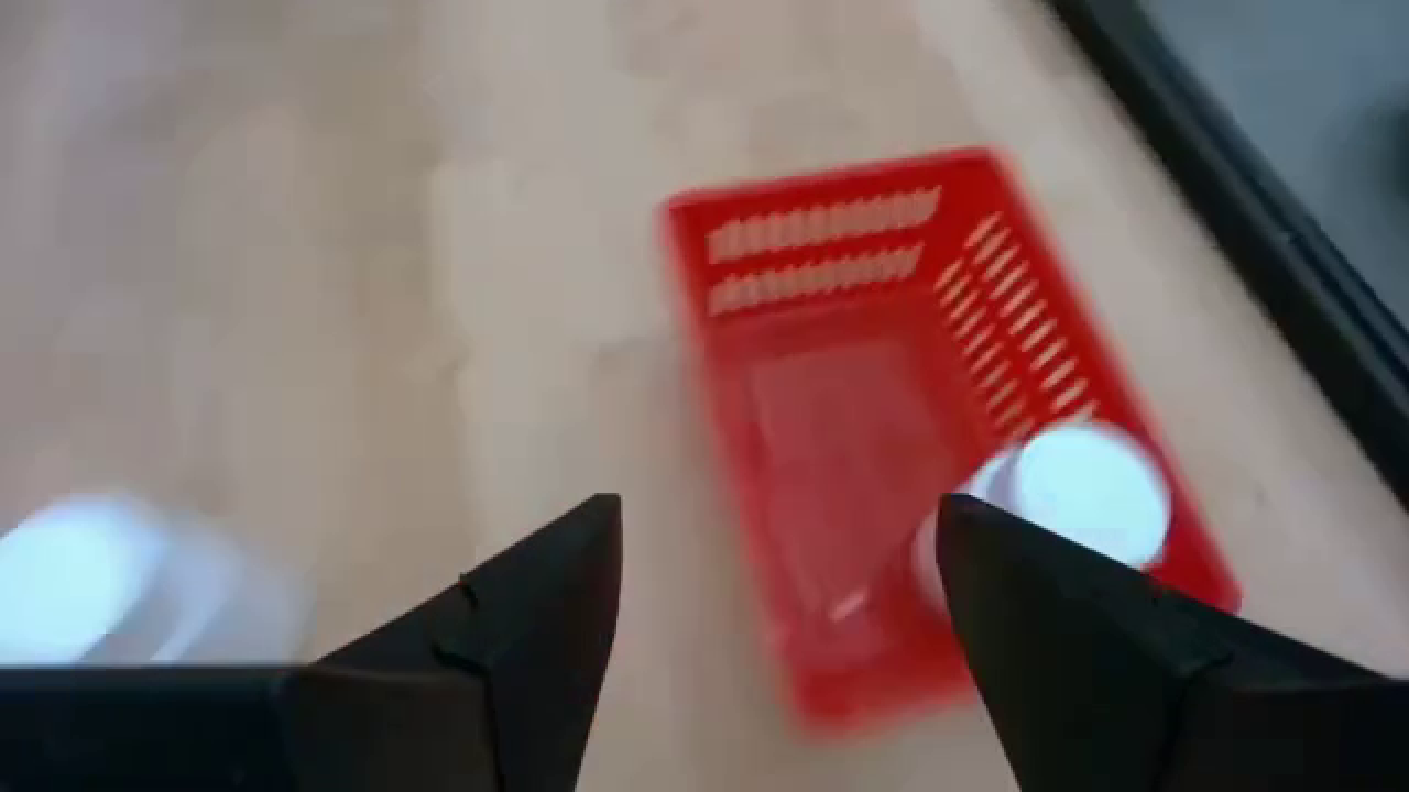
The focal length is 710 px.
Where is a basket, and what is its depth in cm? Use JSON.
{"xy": [897, 342], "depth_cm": 25.7}
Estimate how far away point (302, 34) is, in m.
0.31
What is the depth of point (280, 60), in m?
0.31
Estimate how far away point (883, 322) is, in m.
0.26
